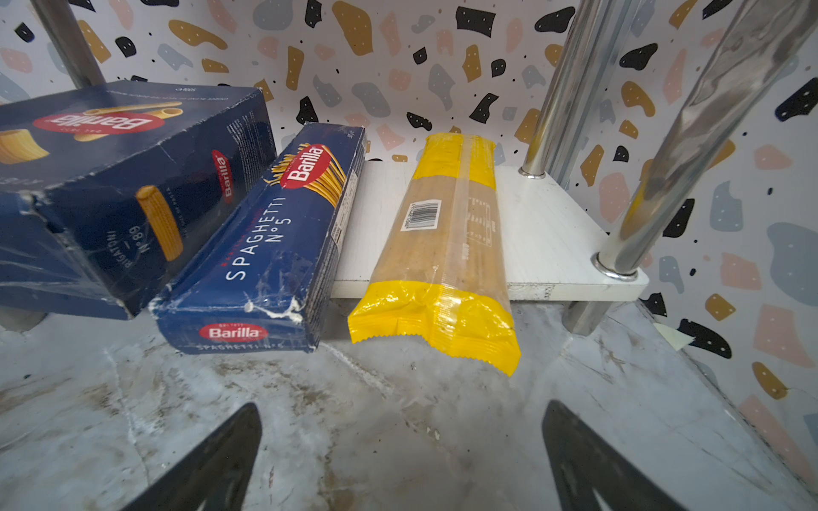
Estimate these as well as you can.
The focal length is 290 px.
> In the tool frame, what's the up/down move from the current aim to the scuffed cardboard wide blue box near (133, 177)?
Up by 5.4 cm.
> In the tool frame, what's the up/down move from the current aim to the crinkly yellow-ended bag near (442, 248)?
Up by 1.3 cm.
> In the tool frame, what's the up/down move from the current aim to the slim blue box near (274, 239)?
Up by 2.6 cm.
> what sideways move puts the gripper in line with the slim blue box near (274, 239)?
Left by 6.9 cm.
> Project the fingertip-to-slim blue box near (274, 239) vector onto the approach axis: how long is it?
7.7 cm.
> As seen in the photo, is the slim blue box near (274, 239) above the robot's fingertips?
Yes.
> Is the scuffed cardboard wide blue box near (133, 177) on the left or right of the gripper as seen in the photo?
Left.
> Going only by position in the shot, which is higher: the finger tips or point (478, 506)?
The finger tips.
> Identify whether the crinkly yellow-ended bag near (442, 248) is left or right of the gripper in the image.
Right.
